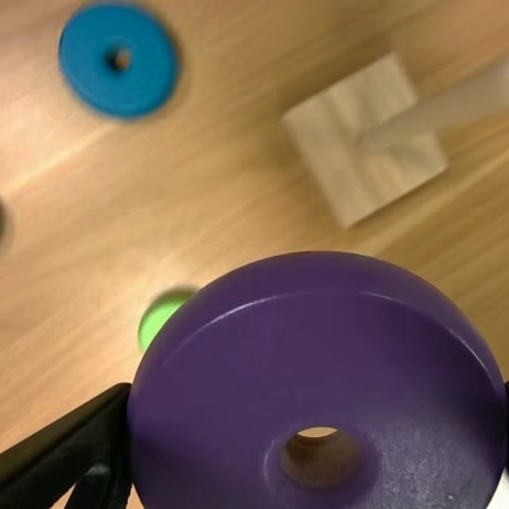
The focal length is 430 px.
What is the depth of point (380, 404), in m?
0.08
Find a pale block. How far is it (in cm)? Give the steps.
Location: (359, 181)
Edge pixels: (336, 83), (400, 196)
Span in the image = √((400 - 336)² + (196 - 83)²) = 130 px
True span ≈ 8.4 cm
Depth = focal length · true span / span in the image = 430 · 8.4 / 130 = 27.8 cm
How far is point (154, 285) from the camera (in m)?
0.30
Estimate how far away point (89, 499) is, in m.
0.07
